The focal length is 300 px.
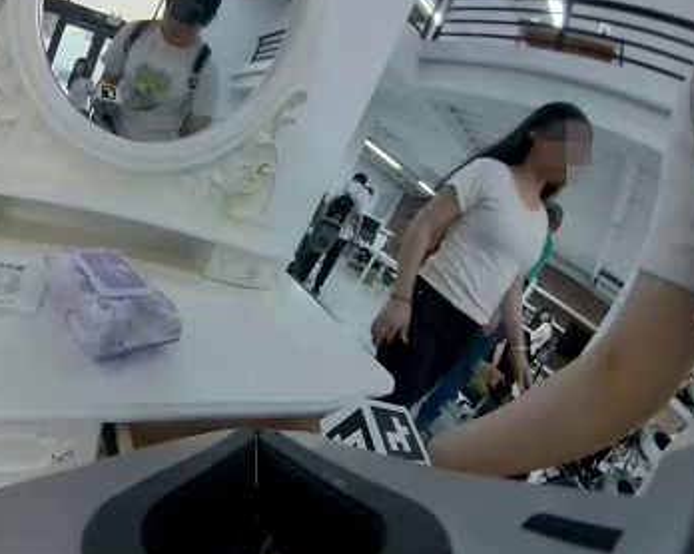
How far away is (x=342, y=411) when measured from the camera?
26.5 cm

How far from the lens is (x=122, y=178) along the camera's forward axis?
41.3cm

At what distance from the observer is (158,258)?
0.480 metres

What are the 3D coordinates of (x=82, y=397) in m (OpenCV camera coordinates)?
(-0.220, 0.108, 0.180)

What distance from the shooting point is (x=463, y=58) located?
244.0 centimetres

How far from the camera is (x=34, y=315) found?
20.2 centimetres

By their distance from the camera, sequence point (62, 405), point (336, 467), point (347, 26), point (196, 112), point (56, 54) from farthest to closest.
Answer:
point (347, 26) > point (196, 112) > point (56, 54) > point (62, 405) > point (336, 467)

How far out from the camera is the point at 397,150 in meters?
4.423

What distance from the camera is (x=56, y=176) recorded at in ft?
1.080

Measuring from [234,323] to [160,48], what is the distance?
1.680 feet

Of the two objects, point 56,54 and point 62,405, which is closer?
point 62,405

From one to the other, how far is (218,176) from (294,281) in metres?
0.331

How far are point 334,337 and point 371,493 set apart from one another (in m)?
0.541

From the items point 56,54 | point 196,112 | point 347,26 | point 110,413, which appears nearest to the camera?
point 110,413

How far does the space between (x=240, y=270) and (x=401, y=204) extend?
4.557 metres

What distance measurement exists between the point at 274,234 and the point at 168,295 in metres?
0.364

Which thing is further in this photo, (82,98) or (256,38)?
(256,38)

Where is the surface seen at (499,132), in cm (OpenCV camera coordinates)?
(179.6, -160.0, 330.4)

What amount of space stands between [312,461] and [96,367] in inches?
10.30

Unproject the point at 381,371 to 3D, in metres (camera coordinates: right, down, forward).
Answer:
(0.073, 0.182, 0.588)

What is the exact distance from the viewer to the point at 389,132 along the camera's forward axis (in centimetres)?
431.3

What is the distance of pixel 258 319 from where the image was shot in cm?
49.2

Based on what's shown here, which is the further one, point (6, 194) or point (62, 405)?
point (6, 194)
